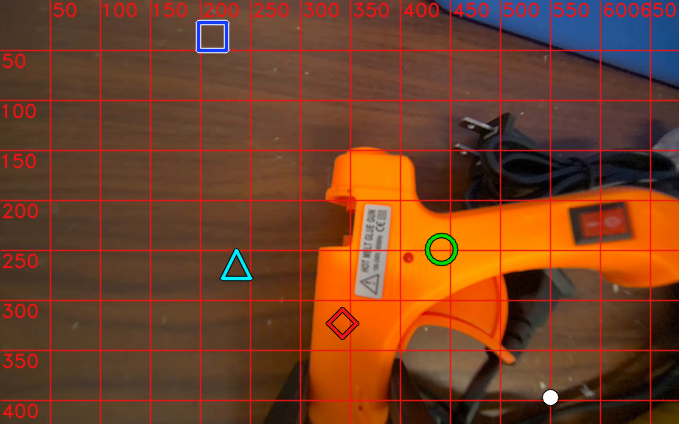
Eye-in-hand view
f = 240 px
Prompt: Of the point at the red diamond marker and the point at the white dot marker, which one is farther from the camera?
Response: The point at the white dot marker.

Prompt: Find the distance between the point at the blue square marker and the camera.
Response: 11.4 centimetres.

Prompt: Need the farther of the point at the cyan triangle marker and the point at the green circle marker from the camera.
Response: The point at the cyan triangle marker.

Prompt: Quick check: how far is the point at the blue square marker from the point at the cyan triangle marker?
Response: 10.2 centimetres.

